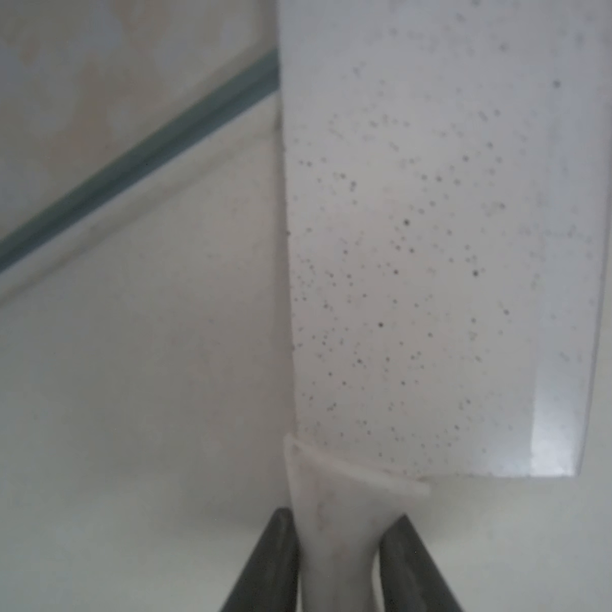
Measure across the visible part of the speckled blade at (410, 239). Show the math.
True size ≈ 6.6 cm
Opposite edges: (288, 239), (606, 239)
Size in pixels = 606 - 288 = 318 px
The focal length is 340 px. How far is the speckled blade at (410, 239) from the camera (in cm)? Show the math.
Distance = focal length · true size / size in pixels = 340 · 6.6 / 318 = 7.1 cm
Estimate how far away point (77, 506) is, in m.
0.102
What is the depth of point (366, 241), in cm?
7.7
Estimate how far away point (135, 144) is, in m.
0.082
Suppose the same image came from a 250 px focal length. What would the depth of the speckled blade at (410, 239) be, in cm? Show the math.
Distance = focal length · true size / size in pixels = 250 · 6.6 / 318 = 5.2 cm
